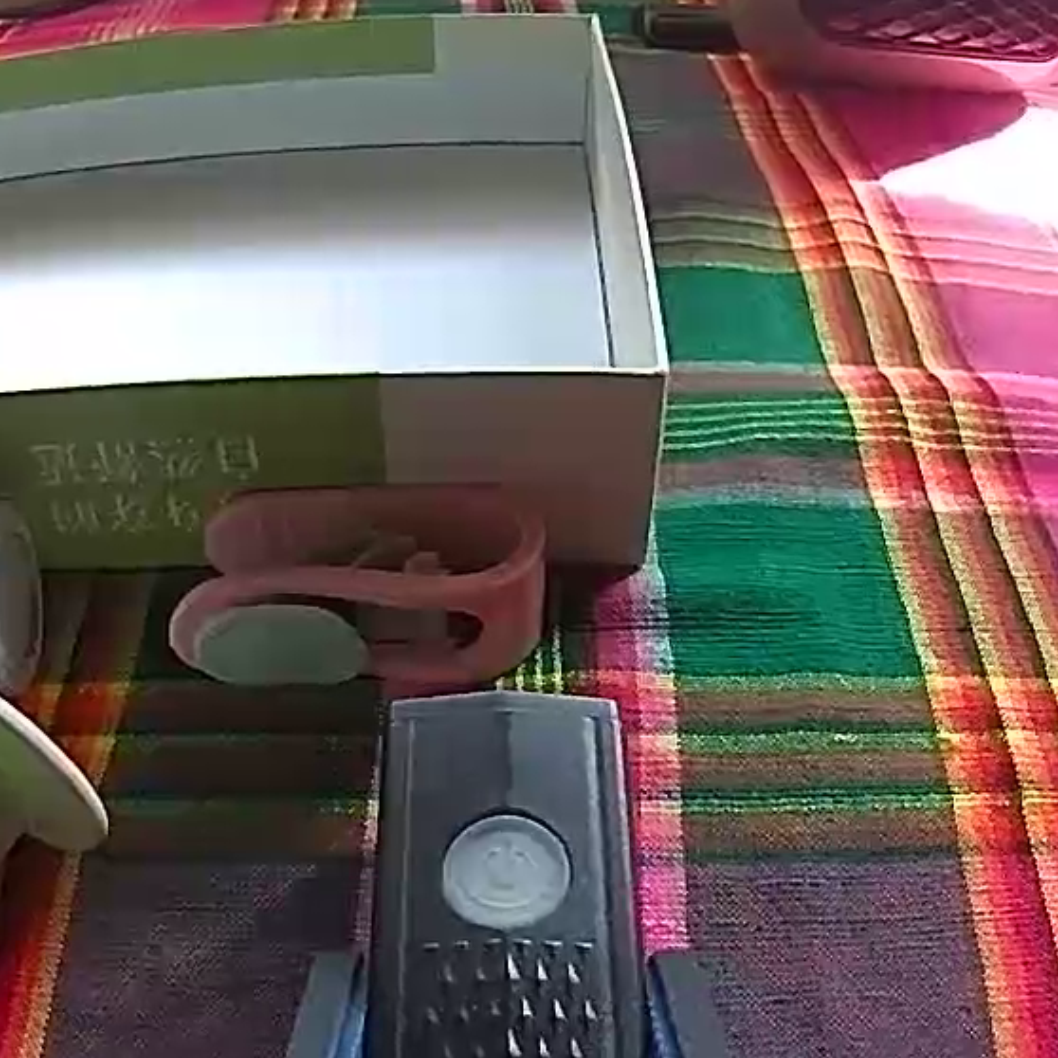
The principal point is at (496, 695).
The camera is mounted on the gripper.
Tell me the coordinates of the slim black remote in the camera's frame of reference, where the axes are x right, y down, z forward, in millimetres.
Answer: (1, 31, 105)
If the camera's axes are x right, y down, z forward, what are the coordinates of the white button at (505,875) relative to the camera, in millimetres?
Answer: (1, 18, 114)
